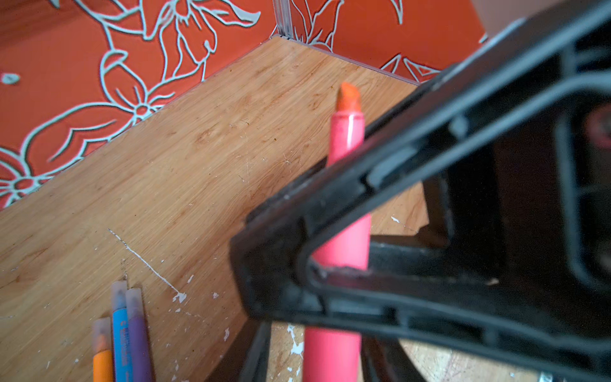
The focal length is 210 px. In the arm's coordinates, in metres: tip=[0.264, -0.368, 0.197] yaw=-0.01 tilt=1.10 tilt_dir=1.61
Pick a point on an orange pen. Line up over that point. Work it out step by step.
Orange pen: at (102, 332)
Spot straight below the gripper: (322, 334)
Offset right in the image ≈ -0.253 m
Offset up in the image ≈ 0.004 m
Image right, in the arm's axes = (cos(yaw), sin(yaw)) = (cos(-0.01), sin(-0.01)) = (1.000, -0.010)
Image up, in the arm's axes = (-sin(yaw), cos(yaw)) = (0.010, 1.000)
Move = offset right × image right + offset up × image up = -0.253 × (1.000, -0.010) + 0.004 × (0.010, 1.000) = (-0.253, 0.007) m
Target = tip + move = (0.264, -0.368) + (-0.253, 0.007) = (0.011, -0.361) m
Distance to move = √((-0.253)² + 0.007²) = 0.253 m
Lined up before moving (within 0.02 m)? 0.253 ≥ 0.02, so no
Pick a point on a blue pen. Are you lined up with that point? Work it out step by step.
Blue pen: at (119, 285)
Spot straight below the gripper: (322, 334)
Offset right in the image ≈ -0.259 m
Offset up in the image ≈ 0.051 m
Image right, in the arm's axes = (cos(yaw), sin(yaw)) = (cos(-0.01), sin(-0.01)) = (1.000, -0.010)
Image up, in the arm's axes = (-sin(yaw), cos(yaw)) = (0.010, 1.000)
Move = offset right × image right + offset up × image up = -0.259 × (1.000, -0.010) + 0.051 × (0.010, 1.000) = (-0.258, 0.054) m
Target = tip + move = (0.264, -0.368) + (-0.258, 0.054) = (0.006, -0.314) m
Distance to move = √((-0.258)² + 0.054²) = 0.264 m
Lined up (within 0.02 m)? 0.264 ≥ 0.02, so no
